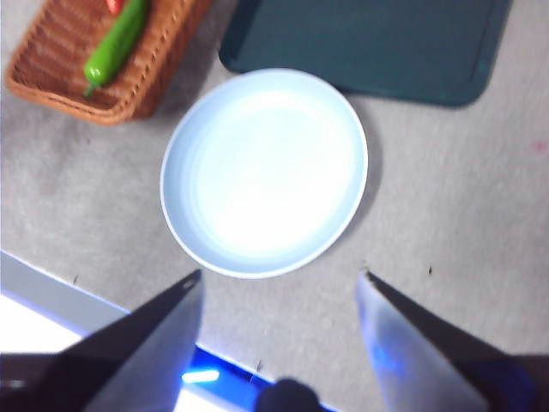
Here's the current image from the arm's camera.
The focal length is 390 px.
What distance separates point (x=109, y=216) from point (x=87, y=16)?
A: 25.1cm
B: 37.5cm
A
Which one's nearer, point (x=124, y=15) or point (x=490, y=182)?
A: point (x=124, y=15)
B: point (x=490, y=182)
B
Point (x=269, y=184): more than 30cm from the lens or not?
A: Yes
B: No
A
How far from the camera would you say point (x=212, y=58) is?
A: 86.4cm
B: 43.0cm
B
Check if point (x=87, y=16) is closer to camera than point (x=233, y=291).
A: No
B: Yes
A
Guess how far point (x=109, y=216) is from the lens.
A: 41.6cm
B: 26.7cm
C: 64.6cm
A
Estimate the true distance between point (x=269, y=184) and point (x=490, y=182).
A: 47.9cm
B: 18.8cm
C: 30.0cm
B
